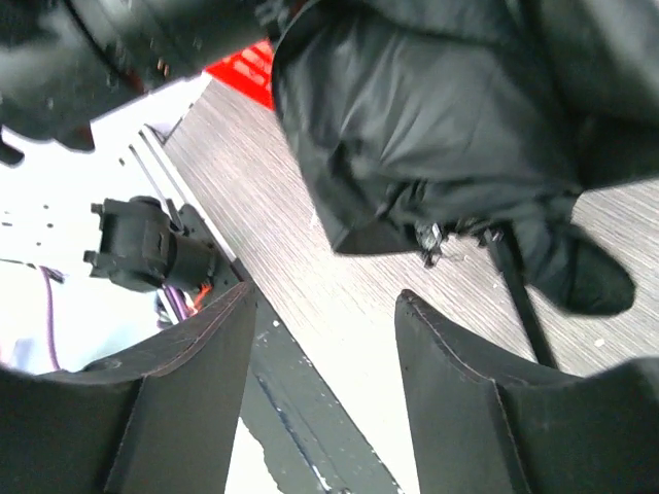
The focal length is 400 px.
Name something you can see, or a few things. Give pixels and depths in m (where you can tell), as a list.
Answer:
- black fabric compact umbrella (432, 135): 0.109 m
- thin black metal shaft (520, 298)

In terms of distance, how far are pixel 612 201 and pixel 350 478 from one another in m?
0.31

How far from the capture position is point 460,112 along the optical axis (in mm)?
108

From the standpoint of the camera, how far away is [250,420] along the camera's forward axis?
41.5cm

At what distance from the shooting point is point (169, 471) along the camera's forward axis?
0.08 meters

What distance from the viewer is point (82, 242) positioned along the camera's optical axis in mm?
353

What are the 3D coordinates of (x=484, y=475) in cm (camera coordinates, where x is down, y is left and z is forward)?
(4.0, -2.7, 7.0)

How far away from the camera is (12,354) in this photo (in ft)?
2.30

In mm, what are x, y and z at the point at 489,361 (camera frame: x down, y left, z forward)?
(23, -31, 78)

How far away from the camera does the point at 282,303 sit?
1.417 feet

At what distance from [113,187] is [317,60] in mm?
659

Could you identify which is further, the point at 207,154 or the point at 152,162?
the point at 152,162

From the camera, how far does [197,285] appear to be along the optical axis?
46.9cm

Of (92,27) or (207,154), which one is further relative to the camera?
(207,154)

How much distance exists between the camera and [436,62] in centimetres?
10.9

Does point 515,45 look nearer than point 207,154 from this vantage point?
Yes

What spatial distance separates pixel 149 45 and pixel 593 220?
309 millimetres

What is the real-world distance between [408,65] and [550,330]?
260 mm
